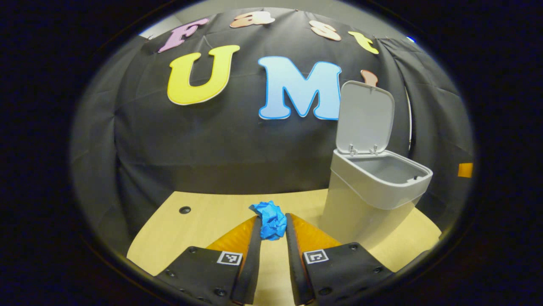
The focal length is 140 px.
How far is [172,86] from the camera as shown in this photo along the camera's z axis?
396 mm

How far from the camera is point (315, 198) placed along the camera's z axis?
0.55m

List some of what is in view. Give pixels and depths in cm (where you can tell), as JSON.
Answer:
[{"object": "blue crumpled paper", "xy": [269, 219], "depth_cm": 12.1}, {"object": "worktop", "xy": [203, 216], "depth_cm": 41.2}, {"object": "bin", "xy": [373, 191]}]

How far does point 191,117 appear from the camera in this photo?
462 mm

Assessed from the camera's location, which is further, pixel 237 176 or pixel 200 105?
pixel 237 176

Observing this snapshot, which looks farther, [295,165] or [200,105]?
[295,165]

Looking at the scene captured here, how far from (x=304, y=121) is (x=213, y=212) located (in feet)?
1.78

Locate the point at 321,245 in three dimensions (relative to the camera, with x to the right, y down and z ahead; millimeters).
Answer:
(34, 71, 72)

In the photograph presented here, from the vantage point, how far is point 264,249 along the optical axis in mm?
302

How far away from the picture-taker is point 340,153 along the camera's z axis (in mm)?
303

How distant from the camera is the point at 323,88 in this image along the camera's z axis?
0.48 m

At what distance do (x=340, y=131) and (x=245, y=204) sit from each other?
453 millimetres

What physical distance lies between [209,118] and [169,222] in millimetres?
488

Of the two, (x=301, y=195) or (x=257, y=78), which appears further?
(x=301, y=195)

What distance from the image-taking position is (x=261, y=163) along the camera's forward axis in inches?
21.97

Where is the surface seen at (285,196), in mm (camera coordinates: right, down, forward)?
(57, 197, 574)

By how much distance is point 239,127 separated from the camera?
50.1 centimetres

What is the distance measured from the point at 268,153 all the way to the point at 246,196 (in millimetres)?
236
